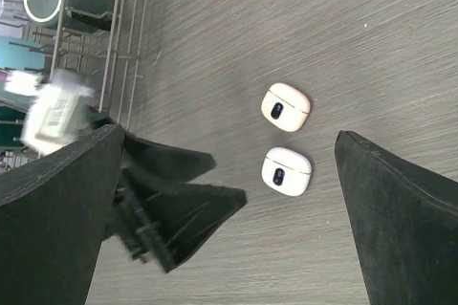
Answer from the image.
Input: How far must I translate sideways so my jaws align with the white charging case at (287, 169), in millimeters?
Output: 56 to the right
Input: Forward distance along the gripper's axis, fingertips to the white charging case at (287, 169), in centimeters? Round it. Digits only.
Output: 11
